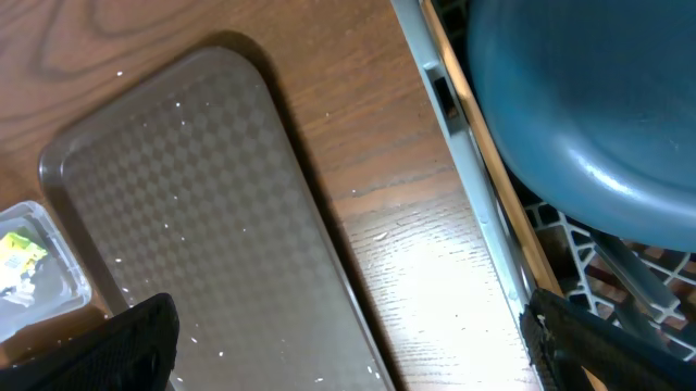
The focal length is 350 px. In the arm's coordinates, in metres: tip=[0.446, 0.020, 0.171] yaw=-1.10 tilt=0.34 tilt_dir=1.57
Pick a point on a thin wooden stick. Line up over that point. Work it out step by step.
Thin wooden stick: pixel (509, 197)
Going straight down, the gripper lands at: (420, 177)
Offset right in the image ≈ 0.052 m
Offset up in the image ≈ 0.009 m (as if seen from straight overhead; perspective puts the point's pixel below the landing spot)
Image right, in the arm's axes = (cos(yaw), sin(yaw)) = (cos(-1.10), sin(-1.10)) = (0.454, -0.891)
Image up, in the arm's axes = (-sin(yaw), cos(yaw)) = (0.891, 0.454)
Move = offset right * image right + offset up * image up = 0.052 * (0.454, -0.891) + 0.009 * (0.891, 0.454) = (0.032, -0.042) m
Goal = tip + move = (0.446, 0.020) + (0.032, -0.042) = (0.478, -0.022) m
Distance to move = sqrt(0.032^2 + (-0.042)^2) = 0.053 m
Already lined up (within 0.02 m)? 0.053 >= 0.02, so no
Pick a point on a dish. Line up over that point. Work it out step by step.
Dish: pixel (587, 121)
Going straight down, the gripper lands at: (420, 177)
Offset right in the image ≈ 0.072 m
Offset up in the image ≈ 0.050 m
Image right, in the arm's axes = (cos(yaw), sin(yaw)) = (cos(-1.10), sin(-1.10)) = (0.454, -0.891)
Image up, in the arm's axes = (-sin(yaw), cos(yaw)) = (0.891, 0.454)
Move = offset right * image right + offset up * image up = 0.072 * (0.454, -0.891) + 0.050 * (0.891, 0.454) = (0.077, -0.041) m
Goal = tip + move = (0.446, 0.020) + (0.077, -0.041) = (0.523, -0.021) m
Distance to move = sqrt(0.077^2 + (-0.041)^2) = 0.087 m
Already lined up (within 0.02 m)? 0.087 >= 0.02, so no
